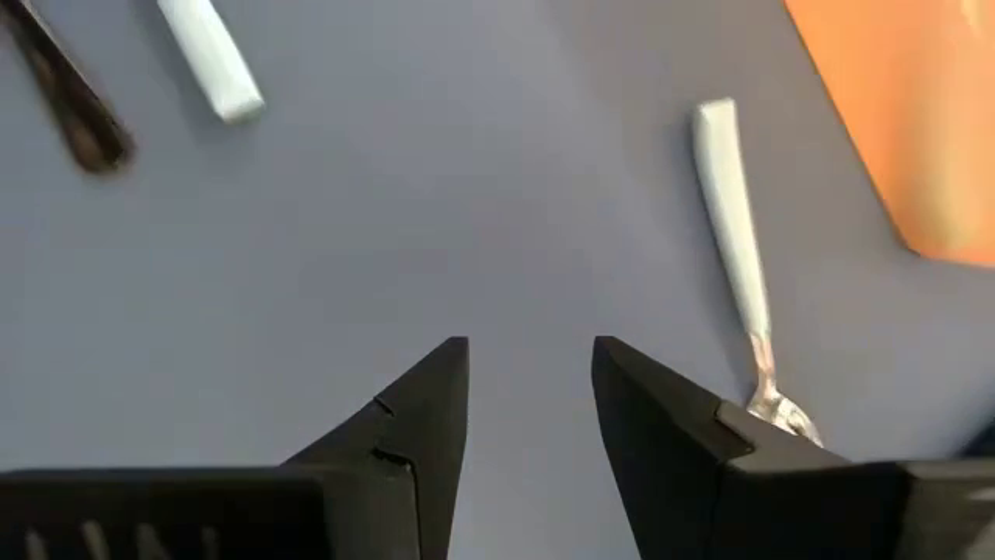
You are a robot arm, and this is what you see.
- the dark metal spoon up/down offset (gripper frame): Up 39 mm
- forward gap from the gripper tips along the approach axis to the handle seen at (209, 47): 78 mm
- the dark metal spoon horizontal side vs hand: Left
- fingertips to the dark metal spoon along approach axis: 71 mm
- the handle seen at (209, 47) sideways distance from gripper: Left 101 mm
